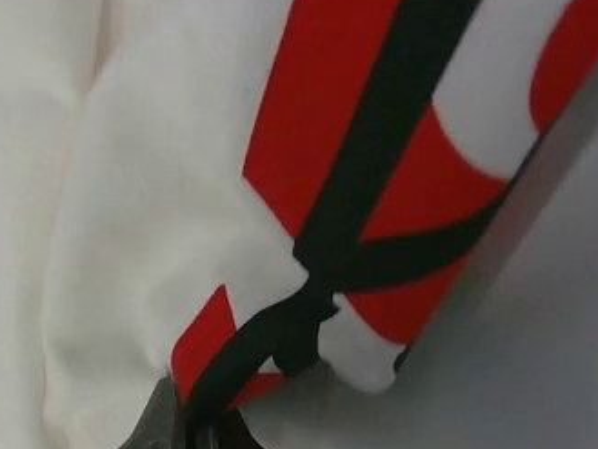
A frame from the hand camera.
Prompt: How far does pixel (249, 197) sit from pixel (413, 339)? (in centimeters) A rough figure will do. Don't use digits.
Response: three centimetres

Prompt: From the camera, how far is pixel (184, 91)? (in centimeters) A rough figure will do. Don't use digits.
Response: twelve centimetres

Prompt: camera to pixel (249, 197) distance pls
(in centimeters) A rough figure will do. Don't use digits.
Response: eleven centimetres

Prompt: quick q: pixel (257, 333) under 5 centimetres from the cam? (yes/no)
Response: no

